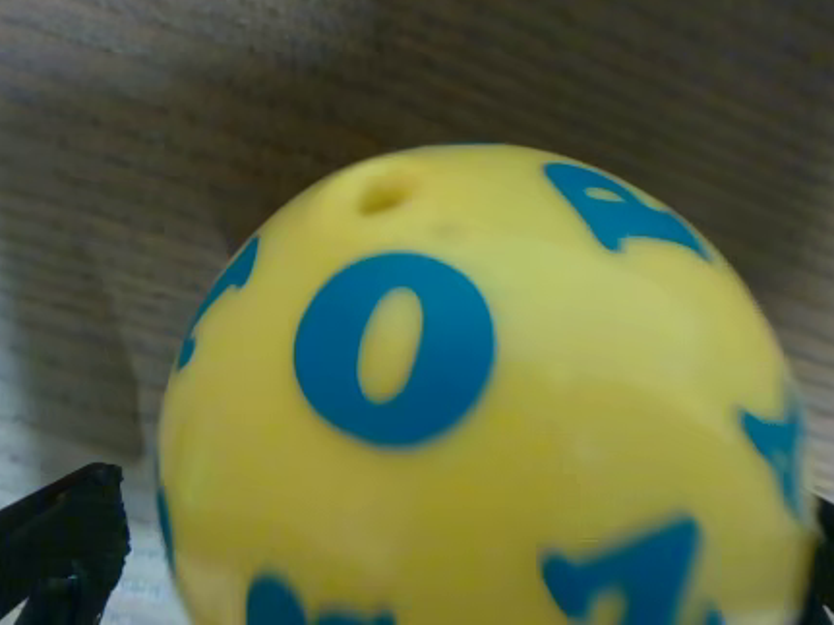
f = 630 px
The gap between the jaw tips and the yellow ball is about 0.044 meters.
